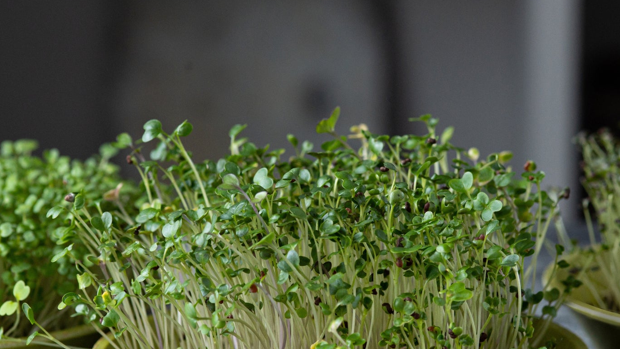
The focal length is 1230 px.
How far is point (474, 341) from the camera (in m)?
0.424
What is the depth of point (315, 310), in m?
0.417
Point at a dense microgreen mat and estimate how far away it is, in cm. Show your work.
Location: (320, 273)
Edges: (59, 260), (567, 282)
Size in the image = √((567 − 59)² + (282 − 260)²) = 508 px
Real size ≈ 17.6 cm
Distance = focal length × real size ÷ size in the image = 1230 × 17.6 ÷ 508 = 42.6 cm
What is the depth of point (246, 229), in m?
0.405
